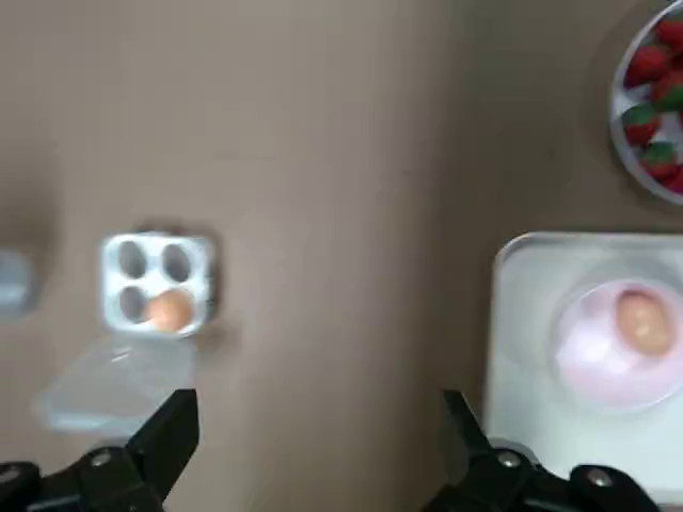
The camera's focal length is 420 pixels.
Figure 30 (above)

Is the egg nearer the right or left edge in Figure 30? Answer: Left.
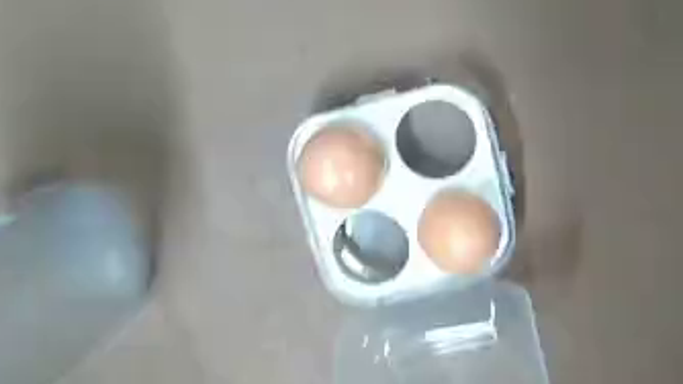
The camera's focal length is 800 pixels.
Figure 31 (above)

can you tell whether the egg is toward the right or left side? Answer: Right.
